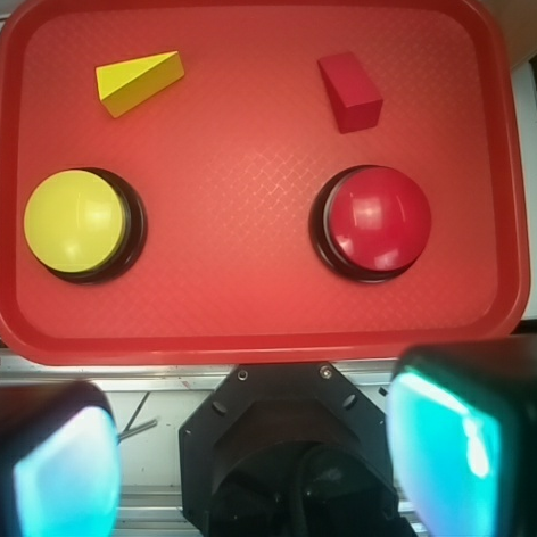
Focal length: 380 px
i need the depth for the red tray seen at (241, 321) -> 0.281 m
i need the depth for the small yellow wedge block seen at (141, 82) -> 0.270 m
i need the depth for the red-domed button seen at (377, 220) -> 0.249 m
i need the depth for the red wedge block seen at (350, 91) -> 0.269 m
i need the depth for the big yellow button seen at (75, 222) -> 0.251 m
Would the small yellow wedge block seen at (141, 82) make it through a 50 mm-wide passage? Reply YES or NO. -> YES
